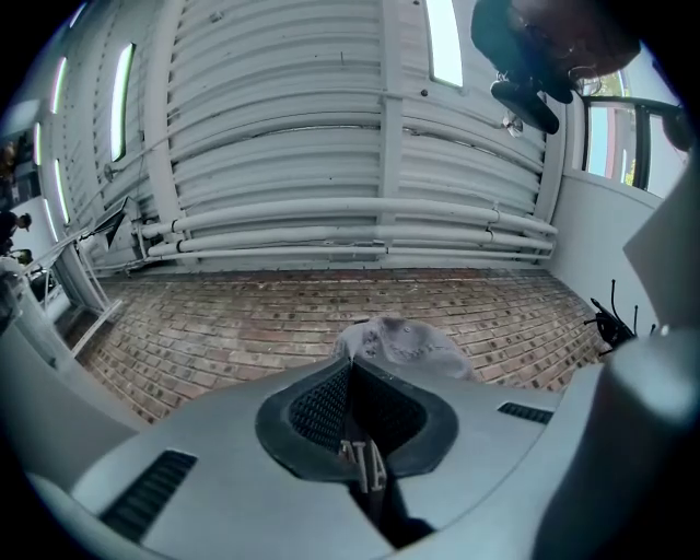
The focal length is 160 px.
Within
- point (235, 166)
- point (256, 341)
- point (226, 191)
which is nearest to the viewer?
point (256, 341)

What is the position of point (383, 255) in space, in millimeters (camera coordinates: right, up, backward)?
(245, 174, -1157)

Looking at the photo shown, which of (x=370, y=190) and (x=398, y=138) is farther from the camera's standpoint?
(x=370, y=190)

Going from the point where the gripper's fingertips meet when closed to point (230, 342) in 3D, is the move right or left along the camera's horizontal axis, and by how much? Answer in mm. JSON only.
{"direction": "left", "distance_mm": 503}

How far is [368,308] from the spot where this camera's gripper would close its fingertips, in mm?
681

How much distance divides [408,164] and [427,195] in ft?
0.944

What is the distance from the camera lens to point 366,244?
3.480 feet

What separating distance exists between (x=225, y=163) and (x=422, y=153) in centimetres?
152.7

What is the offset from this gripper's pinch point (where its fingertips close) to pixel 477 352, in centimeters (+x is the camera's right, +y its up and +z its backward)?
(51.6, -24.6, -43.2)

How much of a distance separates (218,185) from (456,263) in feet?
6.667

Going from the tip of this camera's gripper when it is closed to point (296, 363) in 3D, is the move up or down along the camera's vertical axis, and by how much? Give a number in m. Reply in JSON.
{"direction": "down", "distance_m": 0.242}

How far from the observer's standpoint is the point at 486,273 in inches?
42.44

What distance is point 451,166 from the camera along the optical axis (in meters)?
1.048

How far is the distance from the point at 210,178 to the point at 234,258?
74.0cm

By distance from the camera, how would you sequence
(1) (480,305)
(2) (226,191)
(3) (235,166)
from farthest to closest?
1. (2) (226,191)
2. (3) (235,166)
3. (1) (480,305)

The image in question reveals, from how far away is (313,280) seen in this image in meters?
0.984

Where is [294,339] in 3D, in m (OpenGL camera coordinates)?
(-0.216, -0.240, -0.620)

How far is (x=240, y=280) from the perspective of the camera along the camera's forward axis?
972 mm

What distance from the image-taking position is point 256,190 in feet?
3.638

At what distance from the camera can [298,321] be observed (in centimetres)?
70.5

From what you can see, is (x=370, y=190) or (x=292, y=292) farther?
(x=370, y=190)

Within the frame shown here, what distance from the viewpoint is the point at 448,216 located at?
90.3 cm

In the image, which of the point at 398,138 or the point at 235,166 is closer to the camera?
the point at 398,138

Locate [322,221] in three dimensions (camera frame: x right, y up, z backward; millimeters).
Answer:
(-213, 462, -1256)

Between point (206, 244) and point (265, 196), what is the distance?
0.574m

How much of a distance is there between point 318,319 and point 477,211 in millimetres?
1165

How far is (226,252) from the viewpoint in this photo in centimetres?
92.4
